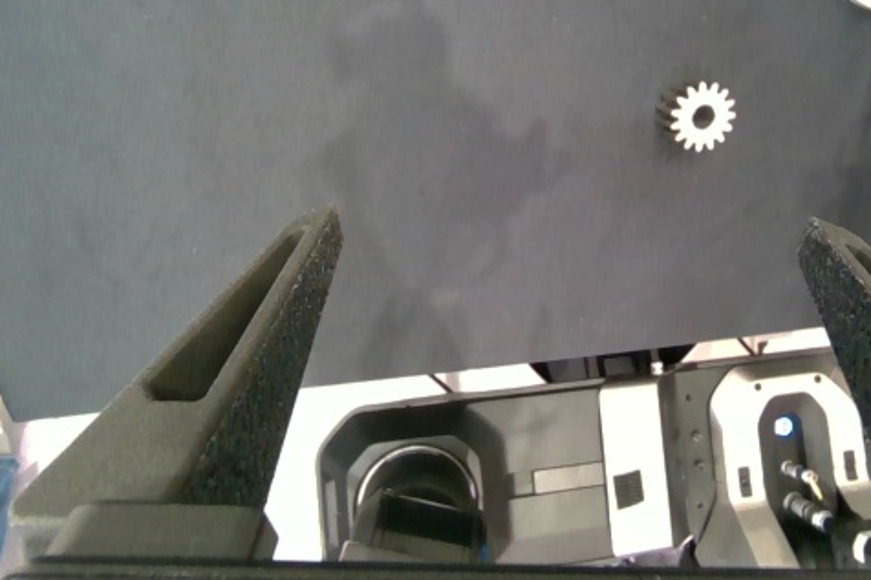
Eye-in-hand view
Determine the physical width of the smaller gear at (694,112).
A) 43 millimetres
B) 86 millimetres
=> A
